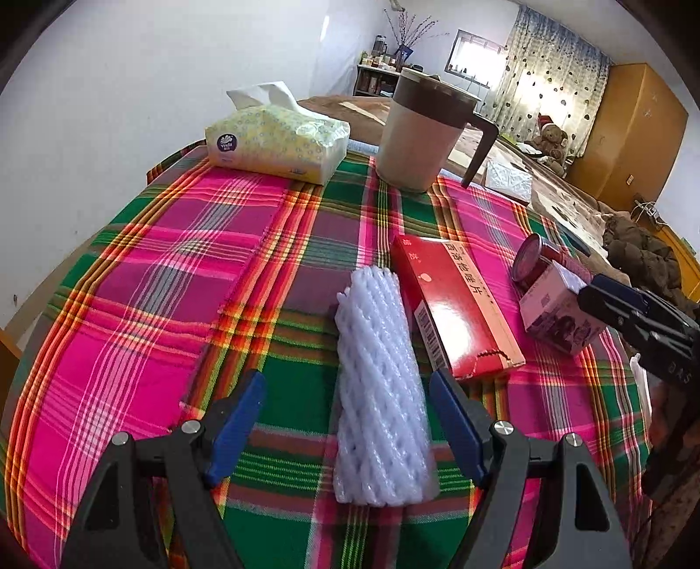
Checking: how far is the red medicine box at x=454, y=306 from my camera right now?
(A) 25.7 cm (B) 15.1 cm (C) 43.9 cm (D) 75.0 cm
B

What is the depth value of the lidded brown-and-beige mug at x=424, y=131?
(A) 35.2 cm (B) 22.2 cm
B

Ranking the plaid tablecloth at x=153, y=271 and the red can at x=538, y=258 by distance from the camera, which comes out farther?
(A) the plaid tablecloth (B) the red can
B

The point at x=227, y=489 is how far from the camera?
(A) 13.6 cm (B) 5.2 cm (C) 8.4 cm
C

Does the camera see the purple carton at x=559, y=315 from a shorter distance than the tissue pack at x=280, y=139?
(A) No (B) Yes
B

Say how far the red can at x=538, y=258 is from the point at x=495, y=238.
(A) 4.3 cm (B) 8.7 cm
B

Tell me if the point at x=517, y=110 is farther away than the point at x=117, y=302.
(A) No (B) Yes
B

